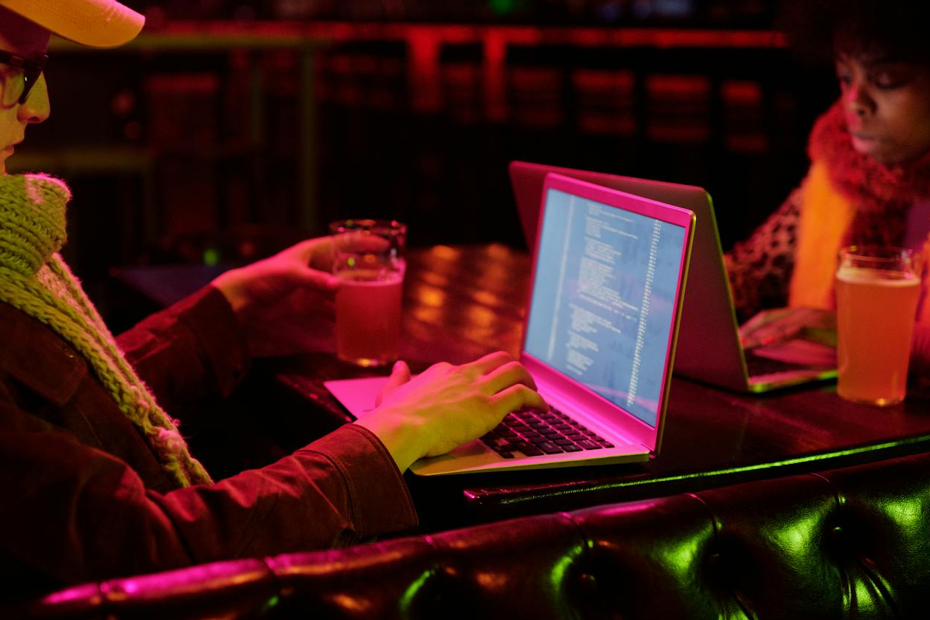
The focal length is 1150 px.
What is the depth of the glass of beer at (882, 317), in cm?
164.0
